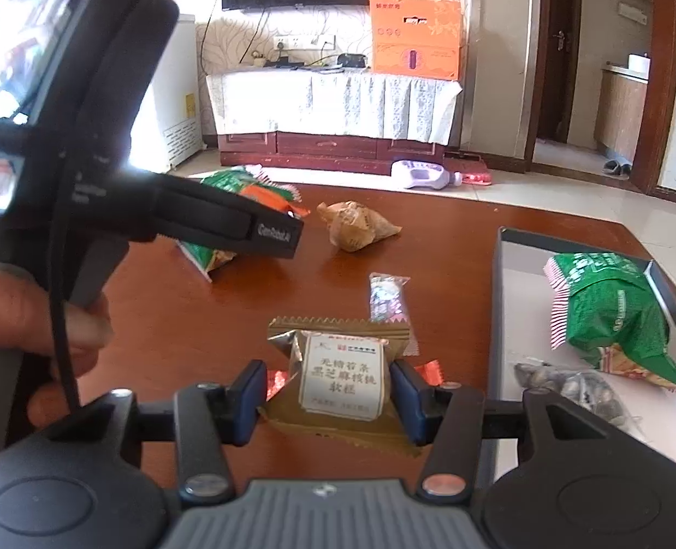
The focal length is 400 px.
### What's the distance to the gold packet seen at (338, 380) from the camera position?
11.5 cm

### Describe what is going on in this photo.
A dark gripper is holding a small gold packet with a pale label above a reddish-brown table, while a hand holds another black device on the left. More wrapped items lie on the table and in a tray on the right. Behind the table is a room with a low cabinet covered by a patterned cloth and an orange box on top.

### Estimate the distance that separates the surface at (101, 354) and the gold packet seen at (338, 380).
23.9 cm

### What's the z-distance of the grey tray seen at (526, 314) from the camera?
31.1 cm

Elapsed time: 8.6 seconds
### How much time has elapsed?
The elapsed time is 8.6 seconds.

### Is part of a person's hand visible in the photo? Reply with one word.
Yes

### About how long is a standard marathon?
A standard marathon is about 42.2 kilometres long.

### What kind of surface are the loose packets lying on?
A reddish-brown tabletop

